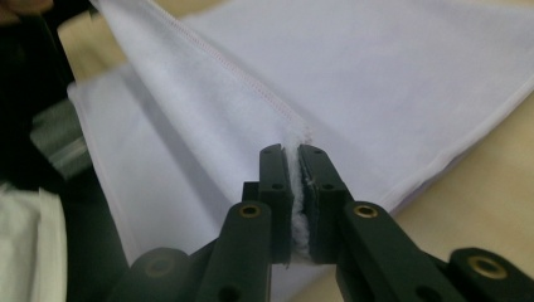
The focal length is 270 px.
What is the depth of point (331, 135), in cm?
21.1
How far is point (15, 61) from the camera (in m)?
0.394
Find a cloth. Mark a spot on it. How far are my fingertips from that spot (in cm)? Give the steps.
Where the fingertips would meet: at (288, 166), depth ≈ 11.2 cm
Cloth: at (401, 73), depth ≈ 23.2 cm
Forward = object depth - fingertip depth = 23.2 - 11.2 = 12.0 cm
Right of the fingertips ≈ 10.6 cm
Down from the fingertips ≈ -7.2 cm
Total distance = √(forward² + right² + down²) = √(12.0² + 10.6² + (-7.2)²) = 17.6 cm
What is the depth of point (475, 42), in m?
0.234
